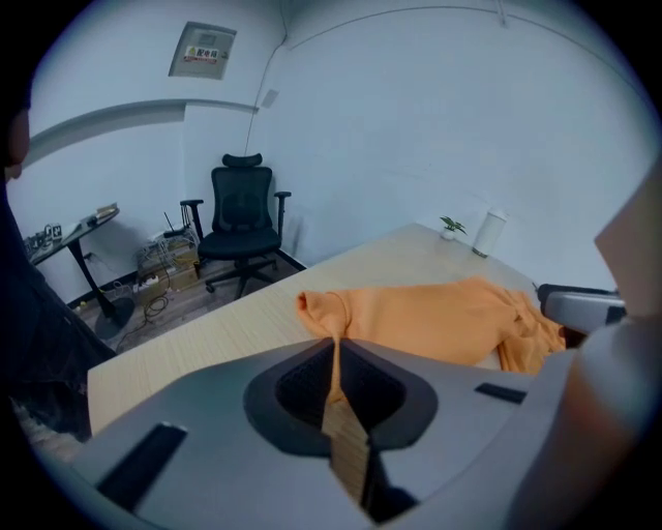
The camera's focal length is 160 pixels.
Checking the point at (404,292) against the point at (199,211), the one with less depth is the point at (404,292).
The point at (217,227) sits 105.7 centimetres from the camera.
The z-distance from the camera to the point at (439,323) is 16.5 centimetres.
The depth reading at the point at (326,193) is 100.0 centimetres.
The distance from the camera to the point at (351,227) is 97.0 centimetres.
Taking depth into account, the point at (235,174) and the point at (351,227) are 104.7 centimetres apart.
